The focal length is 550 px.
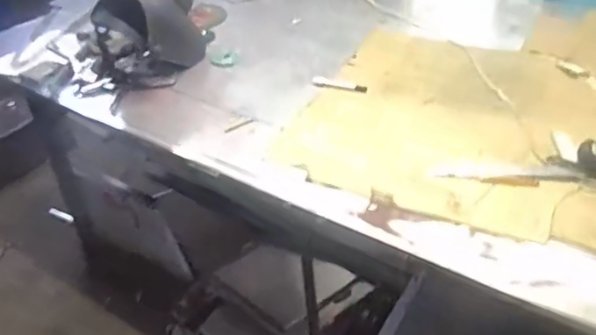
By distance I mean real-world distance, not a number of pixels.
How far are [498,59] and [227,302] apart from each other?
1.114m

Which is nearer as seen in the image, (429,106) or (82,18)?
(429,106)

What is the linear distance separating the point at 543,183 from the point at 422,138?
0.260m

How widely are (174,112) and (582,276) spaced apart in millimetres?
978

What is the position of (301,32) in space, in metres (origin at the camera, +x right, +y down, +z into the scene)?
(0.011, -0.407, 1.647)

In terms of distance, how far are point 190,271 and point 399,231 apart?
4.063ft

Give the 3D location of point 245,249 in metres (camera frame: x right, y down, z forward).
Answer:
(-0.183, 0.285, 1.947)

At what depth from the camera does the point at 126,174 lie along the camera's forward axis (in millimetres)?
2315

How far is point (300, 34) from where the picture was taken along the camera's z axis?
1.633 meters

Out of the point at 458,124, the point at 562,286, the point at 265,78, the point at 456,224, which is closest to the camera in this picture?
the point at 562,286

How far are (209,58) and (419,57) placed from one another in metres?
0.585

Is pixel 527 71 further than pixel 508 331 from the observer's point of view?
No

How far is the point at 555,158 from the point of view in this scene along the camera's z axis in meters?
1.077

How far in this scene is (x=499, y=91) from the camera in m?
1.286

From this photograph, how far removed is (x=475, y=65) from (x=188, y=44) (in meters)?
0.754

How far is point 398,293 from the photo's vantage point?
1661mm

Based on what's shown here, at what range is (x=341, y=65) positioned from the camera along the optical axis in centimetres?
146.9

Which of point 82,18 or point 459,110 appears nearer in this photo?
point 459,110

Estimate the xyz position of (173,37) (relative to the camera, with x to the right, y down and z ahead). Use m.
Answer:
(-0.316, -0.332, 1.413)

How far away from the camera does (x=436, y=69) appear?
54.52 inches

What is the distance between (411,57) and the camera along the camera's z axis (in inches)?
56.86

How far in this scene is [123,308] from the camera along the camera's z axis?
1909mm

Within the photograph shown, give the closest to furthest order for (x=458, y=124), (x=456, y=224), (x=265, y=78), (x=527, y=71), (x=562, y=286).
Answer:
(x=562, y=286)
(x=456, y=224)
(x=458, y=124)
(x=527, y=71)
(x=265, y=78)
